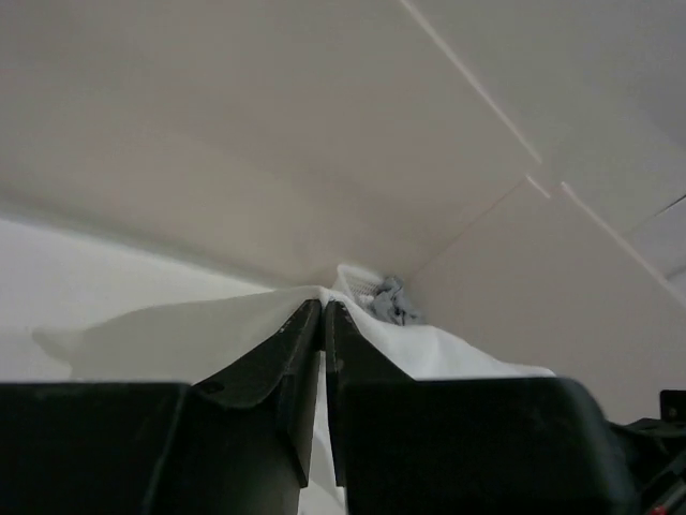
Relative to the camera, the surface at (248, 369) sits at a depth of 8.5 cm.
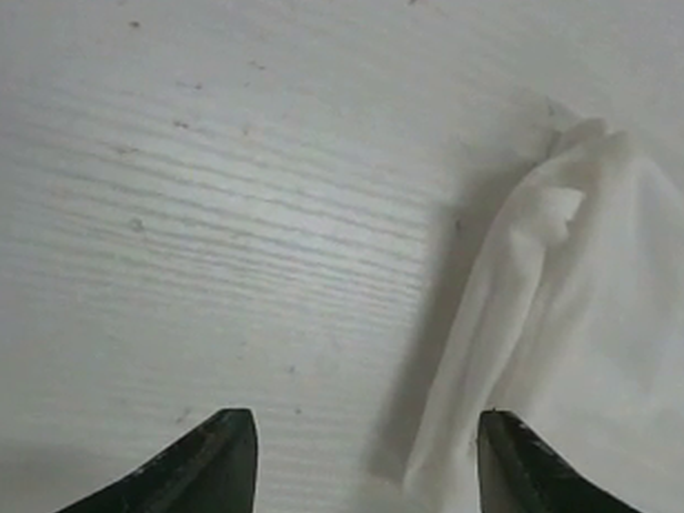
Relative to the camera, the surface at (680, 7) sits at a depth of 29.3 cm.
